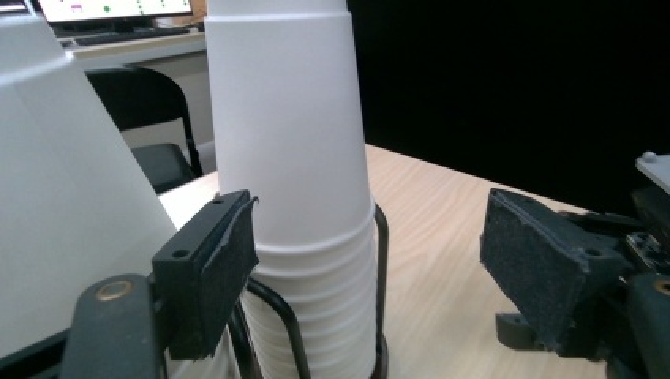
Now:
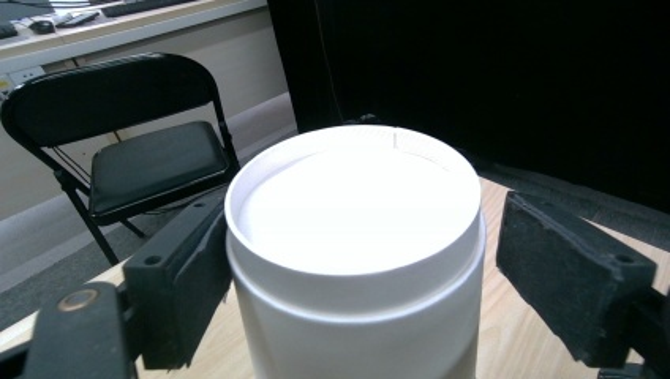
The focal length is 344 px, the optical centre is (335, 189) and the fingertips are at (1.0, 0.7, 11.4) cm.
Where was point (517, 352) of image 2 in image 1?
[440, 269]
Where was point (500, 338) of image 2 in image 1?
[426, 261]
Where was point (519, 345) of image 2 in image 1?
[439, 267]
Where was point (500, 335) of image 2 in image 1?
[426, 259]
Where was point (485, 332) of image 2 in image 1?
[415, 257]
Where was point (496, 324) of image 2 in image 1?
[425, 252]
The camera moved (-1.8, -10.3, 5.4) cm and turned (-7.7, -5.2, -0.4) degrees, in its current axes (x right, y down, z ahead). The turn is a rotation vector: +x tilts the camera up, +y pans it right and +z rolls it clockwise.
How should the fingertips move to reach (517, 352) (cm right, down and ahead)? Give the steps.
In image 1: (440, 269)
Lens distortion: small
Corrected for the turn = (440, 269) rotated by (7.7, 5.2, 0.4) degrees = (472, 224)
Shift in y = 224 − 352 = -128 px
Pixels from centre = 224 − 189 = 35 px
Depth = (focal length × move down − pixels from centre × move ahead) / shift = (344 × (-10.3) − 35 × 5.4) / (-128) = (-3543.2 − 189) / (-128) = -3732.2 / (-128) = 29.2 cm
Right of the camera ≈ 15.7 cm
Down from the camera ≈ 14.0 cm
From the fingertips = (right, down, depth) − fingertips = (15.7, 14.0, 29.2) − (1.0, 0.7, 11.4) = (14.7, 13.3, 17.8) cm
Would closing now pinch that exact spot? no
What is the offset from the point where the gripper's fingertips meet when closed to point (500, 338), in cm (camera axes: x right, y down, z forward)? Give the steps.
In image 1: (426, 261)
Lens distortion: small
Corrected for the turn = (426, 261) rotated by (7.7, 5.2, 0.4) degrees = (458, 216)
Shift in y = 216 − 338 = -122 px
Pixels from centre = 216 − 189 = 27 px
Depth = (focal length × move down − pixels from centre × move ahead) / shift = (344 × (-10.3) − 27 × 5.4) / (-122) = (-3543.2 − 145.8) / (-122) = -3689 / (-122) = 30.2 cm
Right of the camera ≈ 14.6 cm
Down from the camera ≈ 13.2 cm
From the fingertips = (right, down, depth) − fingertips = (14.6, 13.2, 30.2) − (1.0, 0.7, 11.4) = (13.6, 12.5, 18.8) cm
Would closing now pinch that exact spot? no
